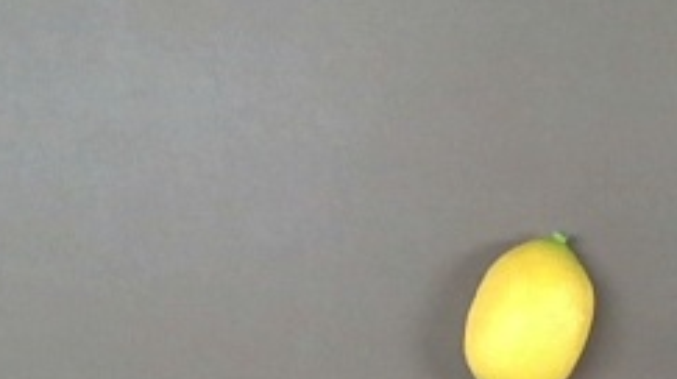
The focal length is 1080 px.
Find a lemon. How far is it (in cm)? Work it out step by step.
Location: (533, 299)
Edges: (469, 317), (592, 317)
Size in the image = 592 - 469 = 123 px
Real size ≈ 6.3 cm
Distance from the camera = focal length · real size / size in the image = 1080 · 6.3 / 123 = 55.3 cm
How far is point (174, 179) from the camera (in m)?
0.609
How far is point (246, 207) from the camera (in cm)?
60.7
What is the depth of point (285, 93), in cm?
60.1
